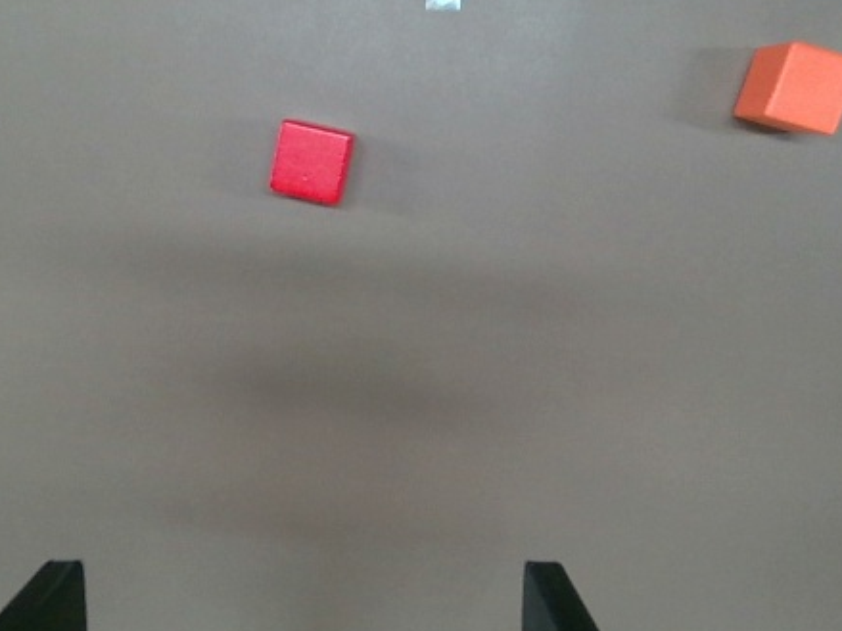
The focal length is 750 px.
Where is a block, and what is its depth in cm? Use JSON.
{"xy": [796, 89], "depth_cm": 47.6}
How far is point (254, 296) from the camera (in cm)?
57.7
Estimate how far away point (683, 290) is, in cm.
56.3
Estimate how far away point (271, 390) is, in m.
0.60
